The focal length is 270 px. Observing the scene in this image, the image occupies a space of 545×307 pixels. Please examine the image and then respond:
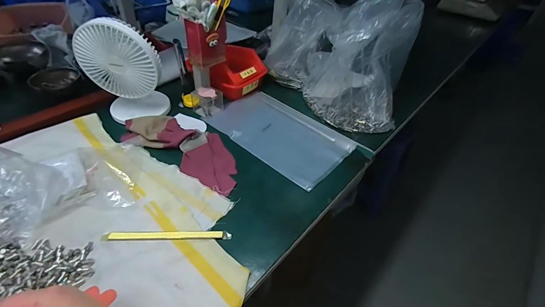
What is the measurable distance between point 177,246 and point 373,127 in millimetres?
519

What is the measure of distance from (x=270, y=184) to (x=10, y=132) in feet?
1.79

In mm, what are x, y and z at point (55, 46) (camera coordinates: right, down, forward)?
(-613, -302, 778)

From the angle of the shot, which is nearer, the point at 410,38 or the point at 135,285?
the point at 135,285

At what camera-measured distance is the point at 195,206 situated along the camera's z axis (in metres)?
0.48

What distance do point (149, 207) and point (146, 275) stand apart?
0.401 feet

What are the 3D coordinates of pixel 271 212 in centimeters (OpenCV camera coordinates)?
(-0.1, 10.6, 49.4)

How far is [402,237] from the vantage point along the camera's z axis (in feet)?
4.34

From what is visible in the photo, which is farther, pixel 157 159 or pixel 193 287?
pixel 157 159

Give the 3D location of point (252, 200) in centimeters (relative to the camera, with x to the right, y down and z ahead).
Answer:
(-3.7, 8.7, 51.0)

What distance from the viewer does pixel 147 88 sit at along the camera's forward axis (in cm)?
59.7

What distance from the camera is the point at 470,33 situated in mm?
1668

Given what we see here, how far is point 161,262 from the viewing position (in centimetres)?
41.1

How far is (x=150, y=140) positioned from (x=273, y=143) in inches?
10.56

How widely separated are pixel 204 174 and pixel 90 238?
0.676 feet

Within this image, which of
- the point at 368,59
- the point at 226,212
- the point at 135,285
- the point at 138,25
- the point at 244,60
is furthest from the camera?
the point at 138,25

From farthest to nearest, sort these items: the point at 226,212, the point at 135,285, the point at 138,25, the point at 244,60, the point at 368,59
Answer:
the point at 138,25
the point at 244,60
the point at 368,59
the point at 226,212
the point at 135,285

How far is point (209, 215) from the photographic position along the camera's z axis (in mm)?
473

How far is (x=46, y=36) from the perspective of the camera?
772 millimetres

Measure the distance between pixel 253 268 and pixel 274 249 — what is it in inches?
1.82

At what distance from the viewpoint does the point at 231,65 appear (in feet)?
2.47

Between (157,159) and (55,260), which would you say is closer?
(55,260)

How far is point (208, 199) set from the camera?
49.3cm
